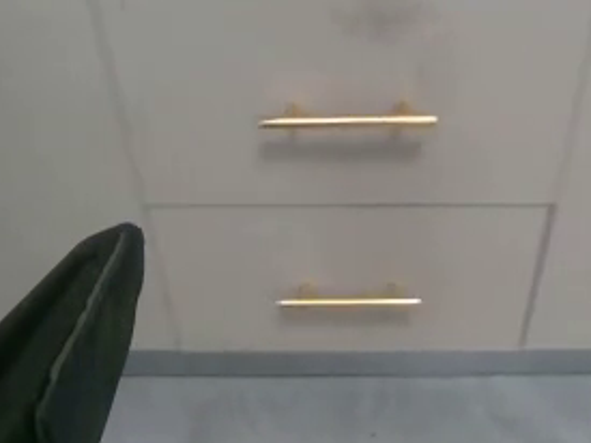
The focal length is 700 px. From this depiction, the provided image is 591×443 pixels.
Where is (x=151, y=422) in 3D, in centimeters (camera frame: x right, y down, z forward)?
(-17.2, 24.4, 86.1)

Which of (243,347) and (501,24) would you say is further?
(243,347)

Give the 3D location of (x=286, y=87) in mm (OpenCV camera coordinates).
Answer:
(-6, -117, 629)

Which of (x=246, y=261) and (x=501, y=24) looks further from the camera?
(x=246, y=261)

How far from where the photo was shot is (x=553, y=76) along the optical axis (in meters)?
0.612

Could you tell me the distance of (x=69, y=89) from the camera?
2.106 feet

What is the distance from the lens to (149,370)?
91.9 centimetres

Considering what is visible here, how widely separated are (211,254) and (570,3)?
1.393 ft

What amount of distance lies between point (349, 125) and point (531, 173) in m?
0.192

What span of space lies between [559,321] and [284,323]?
327mm

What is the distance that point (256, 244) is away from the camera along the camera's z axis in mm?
747

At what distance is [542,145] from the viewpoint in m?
0.656

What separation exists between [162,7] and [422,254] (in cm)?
35.7

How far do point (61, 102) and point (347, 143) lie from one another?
10.12 inches

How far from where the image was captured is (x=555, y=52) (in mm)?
597

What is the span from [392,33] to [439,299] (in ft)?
1.076

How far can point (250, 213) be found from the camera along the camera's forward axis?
2.369ft

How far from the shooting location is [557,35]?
0.588m

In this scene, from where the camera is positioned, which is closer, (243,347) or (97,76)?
(97,76)

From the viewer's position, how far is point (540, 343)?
839mm

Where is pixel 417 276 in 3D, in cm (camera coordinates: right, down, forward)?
(13.6, 6.1, 77.0)
